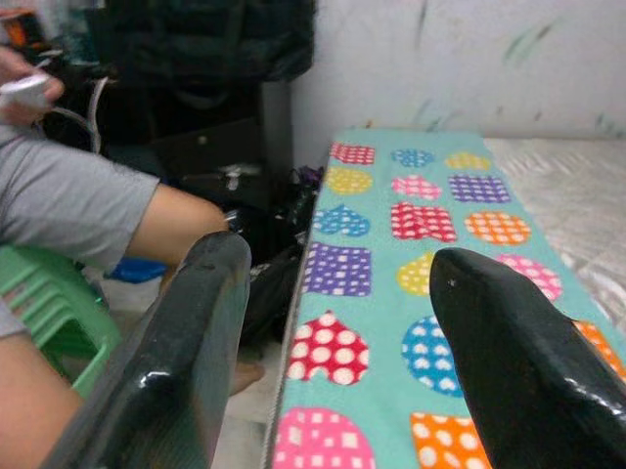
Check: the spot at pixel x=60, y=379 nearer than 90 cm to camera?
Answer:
yes
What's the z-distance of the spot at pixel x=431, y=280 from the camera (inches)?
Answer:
About 4.1 in.
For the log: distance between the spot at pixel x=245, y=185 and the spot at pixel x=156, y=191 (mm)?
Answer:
417 mm or so.
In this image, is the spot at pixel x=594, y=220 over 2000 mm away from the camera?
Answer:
no
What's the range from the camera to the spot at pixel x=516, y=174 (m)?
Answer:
The camera is 1.054 m from the spot at pixel x=516, y=174.
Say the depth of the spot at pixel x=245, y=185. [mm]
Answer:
Depth: 1103 mm.
